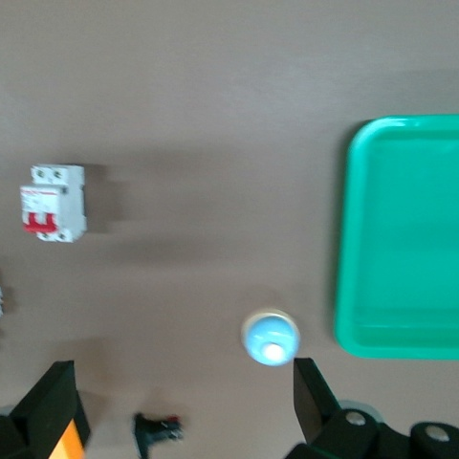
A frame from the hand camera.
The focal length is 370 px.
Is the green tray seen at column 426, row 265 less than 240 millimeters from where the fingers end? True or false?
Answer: false
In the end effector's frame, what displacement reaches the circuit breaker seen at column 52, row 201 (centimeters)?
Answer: In the end effector's own frame, reaching the circuit breaker seen at column 52, row 201 takes a move of 13.8 centimeters left, 6.6 centimeters up and 20.1 centimeters forward.
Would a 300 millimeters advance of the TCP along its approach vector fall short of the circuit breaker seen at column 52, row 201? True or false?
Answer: false
